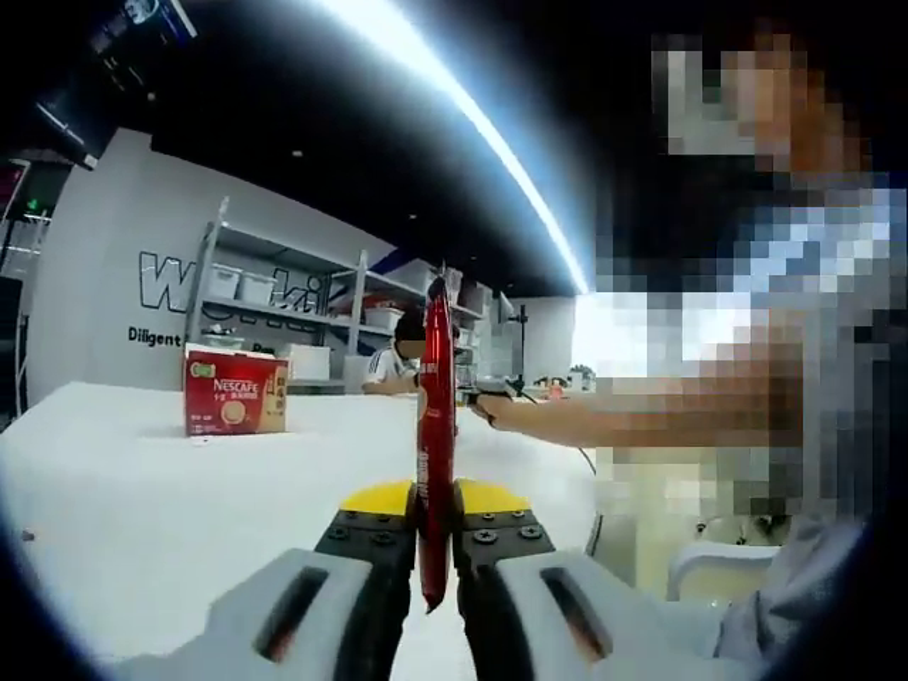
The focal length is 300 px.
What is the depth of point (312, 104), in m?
1.536
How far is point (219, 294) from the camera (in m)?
1.727
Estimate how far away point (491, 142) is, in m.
1.821
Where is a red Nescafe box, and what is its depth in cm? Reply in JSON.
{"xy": [234, 390], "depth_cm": 50.8}
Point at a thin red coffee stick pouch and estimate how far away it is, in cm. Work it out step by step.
Location: (436, 369)
Opposite edges: (417, 444), (453, 444)
Apparent size = 453 − 417 = 36 px
Actual size ≈ 1.2 cm
Distance from the camera = focal length × actual size ÷ apparent size = 300 × 1.2 ÷ 36 = 10.0 cm
